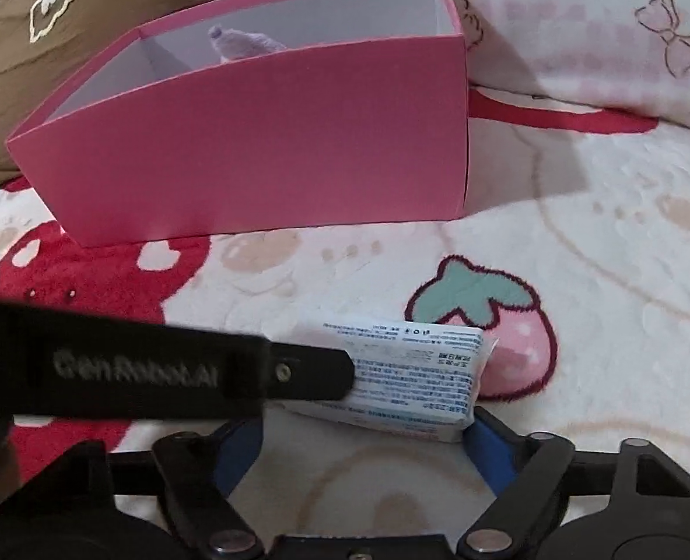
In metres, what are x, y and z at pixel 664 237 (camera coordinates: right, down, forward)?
(0.179, -0.028, 0.197)

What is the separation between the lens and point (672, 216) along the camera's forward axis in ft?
0.676

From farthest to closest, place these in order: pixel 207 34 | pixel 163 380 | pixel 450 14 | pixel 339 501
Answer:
pixel 207 34
pixel 450 14
pixel 339 501
pixel 163 380

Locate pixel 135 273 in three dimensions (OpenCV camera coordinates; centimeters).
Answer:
(-13.5, -0.6, 25.8)

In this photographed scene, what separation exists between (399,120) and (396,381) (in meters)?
0.127

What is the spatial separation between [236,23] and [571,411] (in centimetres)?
39.2

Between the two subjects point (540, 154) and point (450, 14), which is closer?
point (450, 14)

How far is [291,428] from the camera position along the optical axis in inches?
6.60

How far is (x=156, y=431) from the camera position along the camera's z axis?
178 millimetres

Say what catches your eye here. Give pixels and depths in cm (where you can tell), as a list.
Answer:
- pale pink checked pillow [624, 6]: 24.6 cm
- pink strawberry motif [487, 324]
- plush bedspread [624, 286]: 18.1 cm
- lilac plush toy [238, 45]: 27.0 cm
- brown pillow [70, 13]: 35.5 cm
- open pink box [273, 147]: 21.5 cm

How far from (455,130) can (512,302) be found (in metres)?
0.086

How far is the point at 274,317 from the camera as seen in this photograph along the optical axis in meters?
0.213

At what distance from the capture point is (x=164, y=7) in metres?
0.355

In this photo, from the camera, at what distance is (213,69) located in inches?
7.08

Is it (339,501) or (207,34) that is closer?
(339,501)

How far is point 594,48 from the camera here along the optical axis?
10.84 inches

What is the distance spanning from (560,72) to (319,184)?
0.241 meters

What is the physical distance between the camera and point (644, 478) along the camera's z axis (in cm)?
6.8
